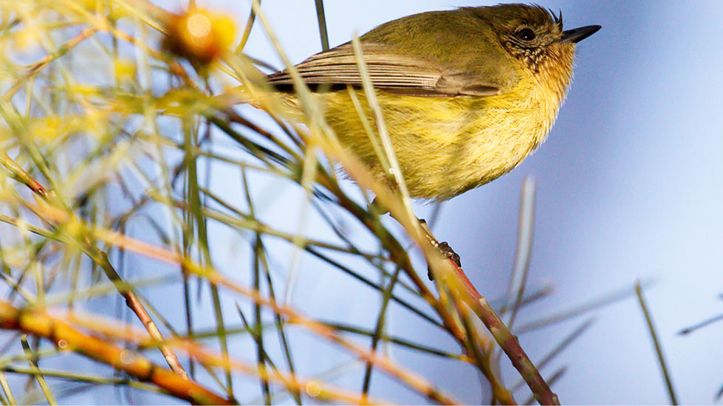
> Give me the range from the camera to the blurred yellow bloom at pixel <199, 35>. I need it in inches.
Approximately 8.5 inches.
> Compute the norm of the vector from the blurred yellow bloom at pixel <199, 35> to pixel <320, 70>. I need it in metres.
Approximately 0.173 metres.
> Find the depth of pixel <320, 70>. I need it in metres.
Approximately 0.389 metres.
